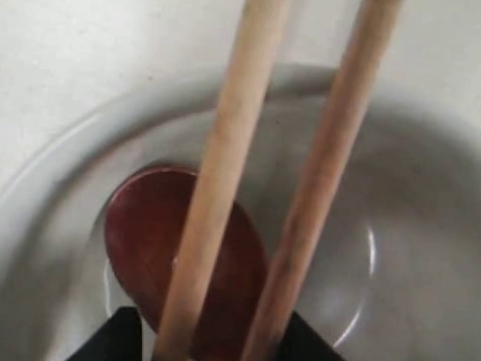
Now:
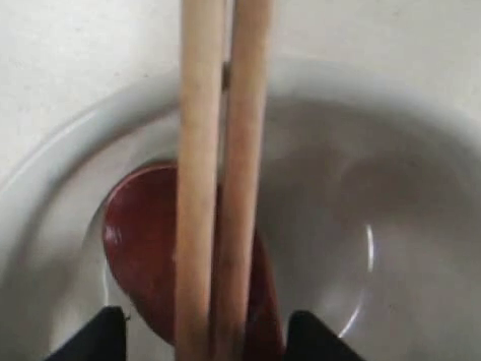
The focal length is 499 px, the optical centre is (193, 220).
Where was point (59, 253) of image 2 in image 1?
[61, 254]
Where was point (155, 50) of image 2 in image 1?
[159, 51]
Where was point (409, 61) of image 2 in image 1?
[412, 65]
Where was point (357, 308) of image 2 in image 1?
[358, 310]
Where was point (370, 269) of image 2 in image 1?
[371, 272]
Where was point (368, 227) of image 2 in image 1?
[370, 229]
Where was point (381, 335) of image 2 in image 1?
[381, 337]
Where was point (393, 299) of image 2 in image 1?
[393, 302]
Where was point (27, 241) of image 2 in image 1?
[31, 242]
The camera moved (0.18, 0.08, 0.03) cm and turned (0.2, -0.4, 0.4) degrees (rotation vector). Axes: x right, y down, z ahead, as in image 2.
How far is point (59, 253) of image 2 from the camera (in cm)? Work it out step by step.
In image 1: (61, 254)
Lens distortion: small
Corrected for the turn = (61, 254) rotated by (-0.2, 0.4, -0.4) degrees = (65, 257)
Disparity in x = 65 - 59 = 6 px, too small to triangulate
Depth by eye ~ 13.7 cm
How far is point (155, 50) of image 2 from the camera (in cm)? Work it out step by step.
In image 1: (159, 51)
Lens distortion: small
Corrected for the turn = (159, 51) rotated by (-0.2, 0.4, -0.4) degrees = (161, 53)
Disparity in x = 161 - 155 = 6 px, too small to triangulate
Depth by eye ~ 13.5 cm
